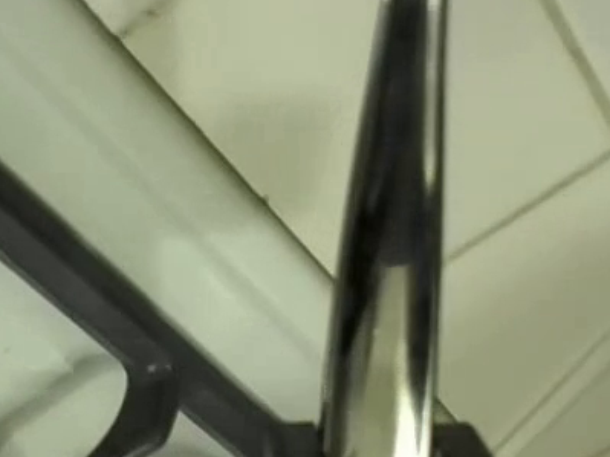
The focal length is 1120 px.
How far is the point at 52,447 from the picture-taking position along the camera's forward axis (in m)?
0.375

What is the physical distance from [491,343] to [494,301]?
0.056 ft

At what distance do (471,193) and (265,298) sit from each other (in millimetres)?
64

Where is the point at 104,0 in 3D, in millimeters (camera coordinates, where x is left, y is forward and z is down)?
(45, 254, -50)

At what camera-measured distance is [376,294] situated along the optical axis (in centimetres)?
15.5

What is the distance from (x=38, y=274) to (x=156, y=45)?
0.237ft

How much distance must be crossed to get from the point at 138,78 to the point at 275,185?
0.048 meters

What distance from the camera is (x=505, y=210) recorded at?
0.320 meters

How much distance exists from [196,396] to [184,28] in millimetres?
121

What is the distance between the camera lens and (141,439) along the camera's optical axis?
318 mm

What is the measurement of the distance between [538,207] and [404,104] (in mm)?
180

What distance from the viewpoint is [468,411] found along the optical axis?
1.205 feet

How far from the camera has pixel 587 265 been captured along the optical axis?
0.340 m

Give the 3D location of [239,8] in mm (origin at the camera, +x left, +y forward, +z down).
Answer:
(16, 263, -50)

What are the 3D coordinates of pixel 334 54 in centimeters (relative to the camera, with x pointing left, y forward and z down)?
(-0.6, 27.6, -4.1)

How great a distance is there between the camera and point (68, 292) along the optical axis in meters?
0.300

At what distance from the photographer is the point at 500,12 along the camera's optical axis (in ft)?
0.926

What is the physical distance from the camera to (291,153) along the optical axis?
0.290 meters
